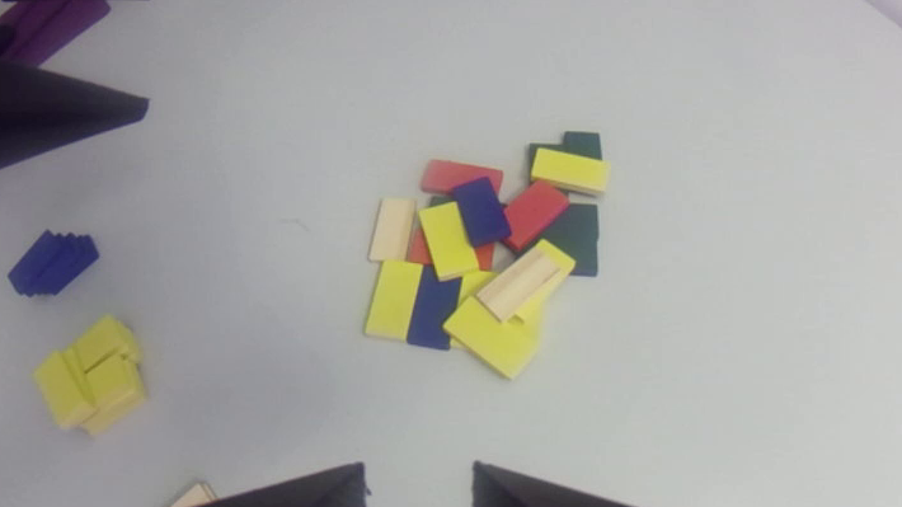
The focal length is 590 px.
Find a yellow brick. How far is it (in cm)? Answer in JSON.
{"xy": [576, 173], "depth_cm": 30.2}
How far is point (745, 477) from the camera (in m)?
0.237
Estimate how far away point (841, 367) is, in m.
0.250
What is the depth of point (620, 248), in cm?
29.3
